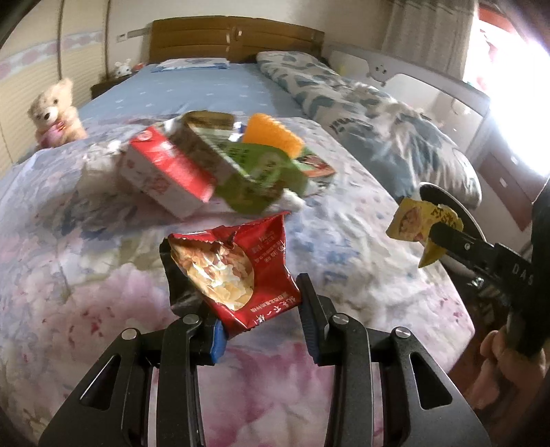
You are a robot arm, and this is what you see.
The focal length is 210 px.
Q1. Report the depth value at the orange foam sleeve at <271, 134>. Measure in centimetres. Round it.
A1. roughly 20 cm

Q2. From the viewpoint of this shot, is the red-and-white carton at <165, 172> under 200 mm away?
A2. yes

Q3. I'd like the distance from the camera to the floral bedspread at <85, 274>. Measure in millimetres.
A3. roughly 140 mm

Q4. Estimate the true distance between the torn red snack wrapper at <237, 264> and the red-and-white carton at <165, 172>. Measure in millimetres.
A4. roughly 102 mm

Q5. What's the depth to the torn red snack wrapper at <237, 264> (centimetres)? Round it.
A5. roughly 11 cm

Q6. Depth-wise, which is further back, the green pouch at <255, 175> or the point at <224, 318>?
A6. the green pouch at <255, 175>

